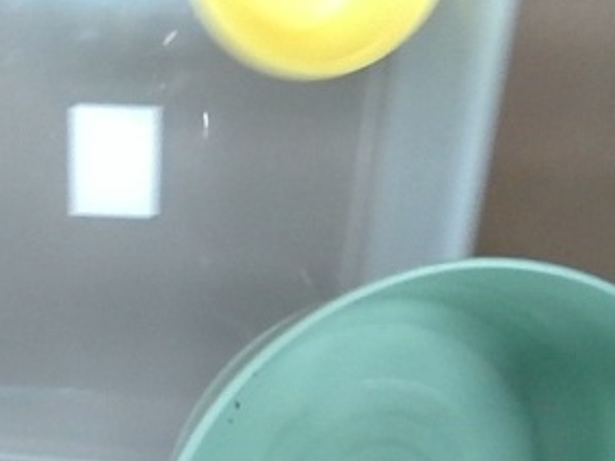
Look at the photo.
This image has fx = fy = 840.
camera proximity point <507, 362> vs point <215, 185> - Point <507, 362>.
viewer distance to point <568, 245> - 14.7 inches.
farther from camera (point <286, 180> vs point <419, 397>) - Point <286, 180>.
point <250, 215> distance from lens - 14.0 inches.
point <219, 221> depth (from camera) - 14.0 inches.
